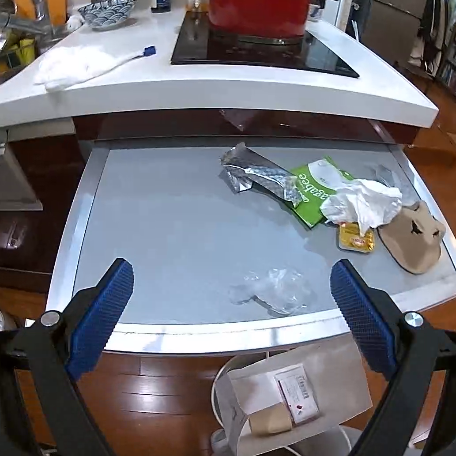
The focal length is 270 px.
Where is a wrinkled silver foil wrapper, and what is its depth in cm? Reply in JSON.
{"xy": [246, 167], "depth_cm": 34.4}
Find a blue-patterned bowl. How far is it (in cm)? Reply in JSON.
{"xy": [101, 16], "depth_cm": 47.3}
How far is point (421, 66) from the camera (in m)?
2.589
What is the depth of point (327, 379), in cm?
48.0
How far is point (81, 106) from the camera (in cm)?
31.6
